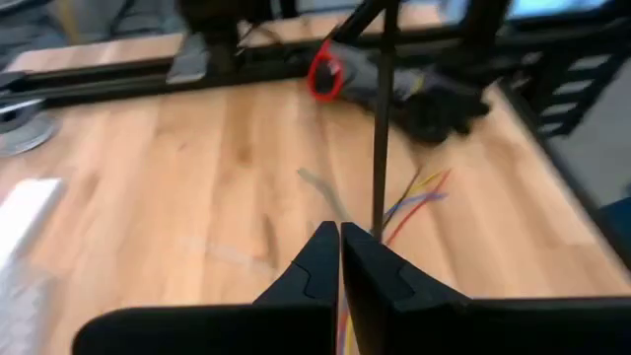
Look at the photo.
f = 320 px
What lateral correction lines the TCP up with the thin black strip at (376, 222)? Use a full sentence.
=> The left-right offset of the thin black strip at (376, 222) with respect to the end effector is 0.047 m to the right.
Moving forward 0.4 m along where it's aimed, does the hand stay short of the thin black strip at (376, 222)? Reply YES or NO.
=> NO
